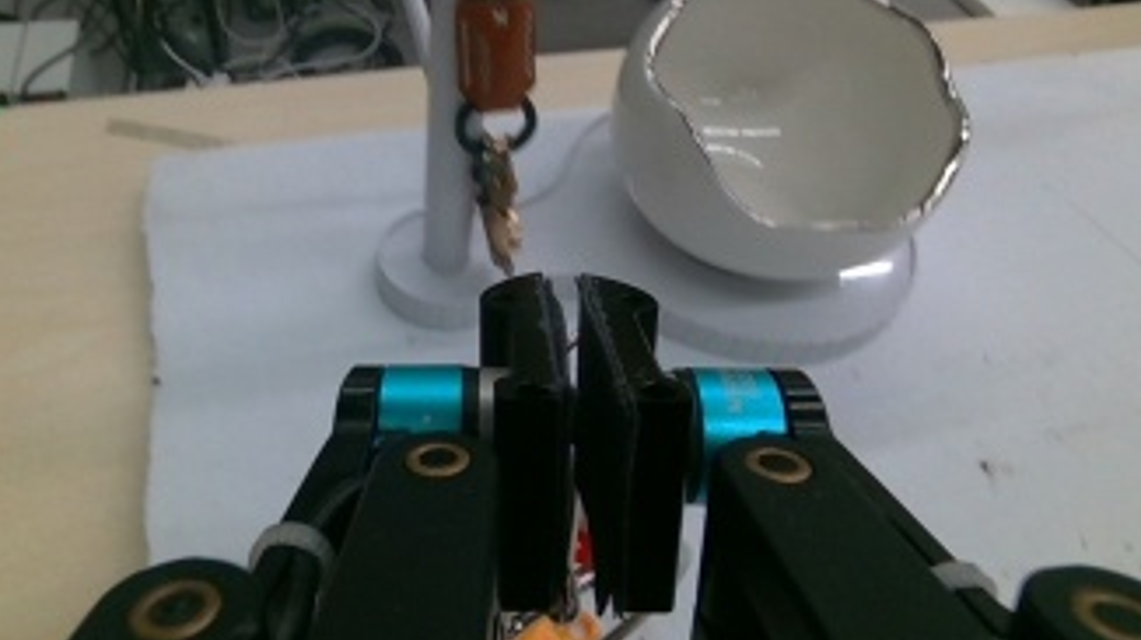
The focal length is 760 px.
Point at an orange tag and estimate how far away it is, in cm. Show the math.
Location: (498, 19)
Endpoints: (460, 54), (533, 54)
Size in the image = 533 - 460 = 73 px
Actual size: about 2.2 cm
Distance from the camera = focal length * actual size / size in the image = 760 * 2.2 / 73 = 22.9 cm
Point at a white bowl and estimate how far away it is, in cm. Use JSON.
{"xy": [792, 124], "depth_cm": 35.2}
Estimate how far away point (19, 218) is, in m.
0.359
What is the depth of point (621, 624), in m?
0.239
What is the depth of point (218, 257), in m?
0.328
